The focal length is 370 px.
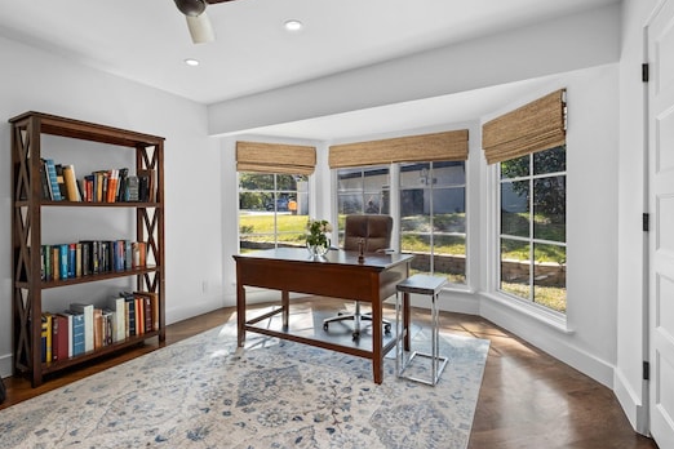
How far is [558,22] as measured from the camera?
8.17 ft

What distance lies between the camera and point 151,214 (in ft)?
12.0

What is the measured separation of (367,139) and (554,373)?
10.5ft

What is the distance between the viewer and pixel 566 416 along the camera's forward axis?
221cm

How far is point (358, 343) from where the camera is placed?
300cm

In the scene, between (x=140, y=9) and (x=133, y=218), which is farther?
(x=133, y=218)

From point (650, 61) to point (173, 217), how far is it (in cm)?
394

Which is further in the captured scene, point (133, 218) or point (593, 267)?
point (133, 218)

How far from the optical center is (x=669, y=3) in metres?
1.64

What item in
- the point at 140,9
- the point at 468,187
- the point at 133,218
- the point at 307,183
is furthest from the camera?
the point at 307,183

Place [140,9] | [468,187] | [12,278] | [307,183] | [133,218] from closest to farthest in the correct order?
[140,9] → [12,278] → [133,218] → [468,187] → [307,183]

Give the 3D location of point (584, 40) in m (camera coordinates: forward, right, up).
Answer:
(2.43, 1.60, 1.20)

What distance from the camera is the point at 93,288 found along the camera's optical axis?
3216mm

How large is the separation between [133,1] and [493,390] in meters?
3.34

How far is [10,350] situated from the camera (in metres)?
2.67

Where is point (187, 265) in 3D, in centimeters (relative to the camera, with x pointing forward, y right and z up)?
(406, -167, -45)

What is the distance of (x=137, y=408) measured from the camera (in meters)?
2.22

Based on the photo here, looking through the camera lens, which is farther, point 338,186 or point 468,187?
point 338,186

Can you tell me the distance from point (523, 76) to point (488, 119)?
49.4 inches

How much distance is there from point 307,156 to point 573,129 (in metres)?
3.06

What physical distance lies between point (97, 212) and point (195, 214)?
1.07m

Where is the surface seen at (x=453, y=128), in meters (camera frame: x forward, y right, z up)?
(4.25, 1.33, 1.11)

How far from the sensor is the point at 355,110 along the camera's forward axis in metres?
3.34
